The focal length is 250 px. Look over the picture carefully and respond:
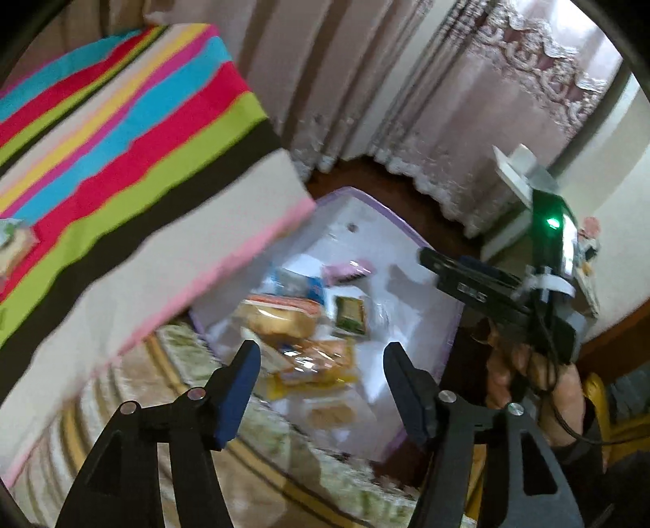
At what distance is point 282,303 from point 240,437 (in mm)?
183

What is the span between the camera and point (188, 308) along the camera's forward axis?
196mm

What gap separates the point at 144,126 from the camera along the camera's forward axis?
21.0cm

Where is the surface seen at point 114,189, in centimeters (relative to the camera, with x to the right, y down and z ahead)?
(-22.2, -9.7, 18.8)

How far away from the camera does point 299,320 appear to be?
0.28 m

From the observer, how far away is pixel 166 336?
0.517 ft

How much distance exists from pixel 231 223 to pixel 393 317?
0.30m

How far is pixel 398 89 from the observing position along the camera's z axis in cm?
108.4

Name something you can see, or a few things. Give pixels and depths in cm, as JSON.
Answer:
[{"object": "patterned rug", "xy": [284, 459], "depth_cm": 10.7}]

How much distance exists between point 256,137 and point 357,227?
9.22 inches

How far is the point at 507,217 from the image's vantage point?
4.109 feet

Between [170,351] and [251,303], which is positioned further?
[251,303]

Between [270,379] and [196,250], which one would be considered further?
[270,379]

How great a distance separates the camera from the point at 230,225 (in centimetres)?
21.7

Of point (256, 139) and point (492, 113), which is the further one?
point (492, 113)

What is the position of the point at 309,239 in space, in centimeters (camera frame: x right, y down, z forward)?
(-1.9, -6.5, 39.7)

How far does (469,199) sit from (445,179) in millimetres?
196

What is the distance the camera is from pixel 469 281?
0.540 ft
